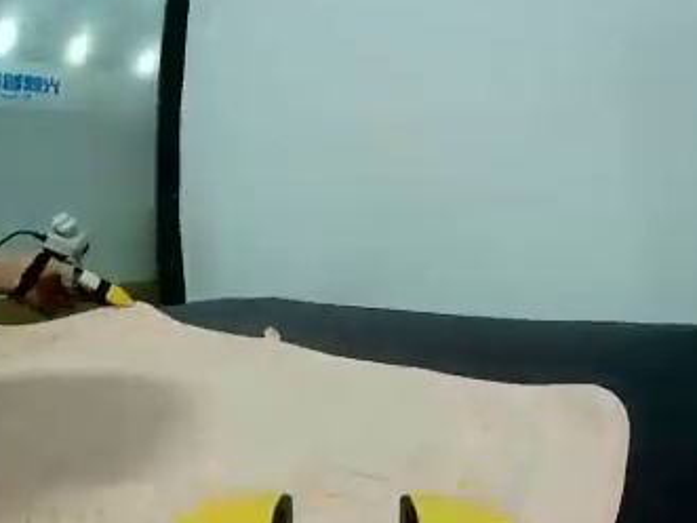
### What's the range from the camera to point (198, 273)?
approximately 1.071 metres

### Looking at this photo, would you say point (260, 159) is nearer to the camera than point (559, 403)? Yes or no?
no

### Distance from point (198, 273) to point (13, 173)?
approximately 0.530 metres

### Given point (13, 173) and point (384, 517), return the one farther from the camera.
point (13, 173)

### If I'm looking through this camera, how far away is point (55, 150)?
approximately 0.860 metres

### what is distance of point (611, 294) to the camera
approximately 0.545 metres

